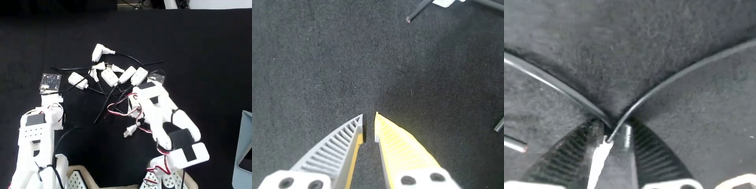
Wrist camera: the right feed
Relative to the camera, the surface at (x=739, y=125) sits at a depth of 12.5 centimeters.
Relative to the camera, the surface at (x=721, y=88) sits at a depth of 10.8 centimeters.
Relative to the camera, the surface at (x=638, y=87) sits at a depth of 10.4 centimeters.
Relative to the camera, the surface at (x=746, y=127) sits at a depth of 12.6 centimeters.
